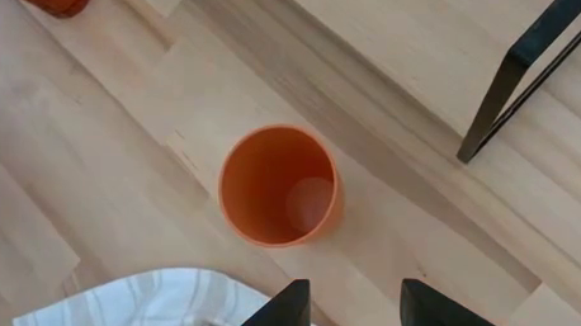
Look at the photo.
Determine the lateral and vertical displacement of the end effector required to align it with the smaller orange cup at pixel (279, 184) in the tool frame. Shift 0.046 m left and 0.032 m down.
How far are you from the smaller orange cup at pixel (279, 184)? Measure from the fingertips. I'd put it at 0.241 m.
